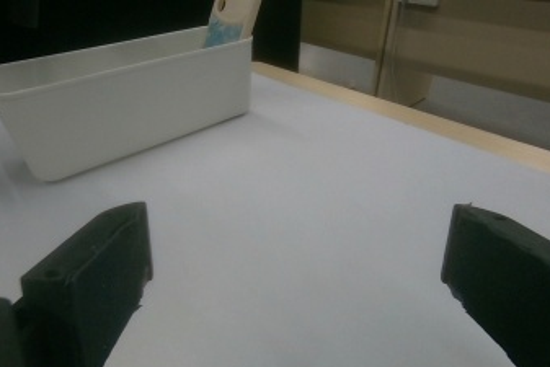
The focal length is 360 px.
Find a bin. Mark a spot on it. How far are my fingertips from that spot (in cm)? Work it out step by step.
Where the fingertips would meet: pixel (291, 216), depth ≈ 11.2 cm
Bin: pixel (121, 105), depth ≈ 35.0 cm
Forward = object depth − fingertip depth = 35.0 − 11.2 = 23.8 cm
Right of the fingertips ≈ -14.9 cm
Down from the fingertips ≈ -9.6 cm
Straight-line distance = √(forward² + right² + down²) = √(23.8² + (-14.9)² + (-9.6)²) = 29.7 cm
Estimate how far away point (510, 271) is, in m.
0.07
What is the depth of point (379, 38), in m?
1.67
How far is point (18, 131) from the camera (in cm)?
30.9
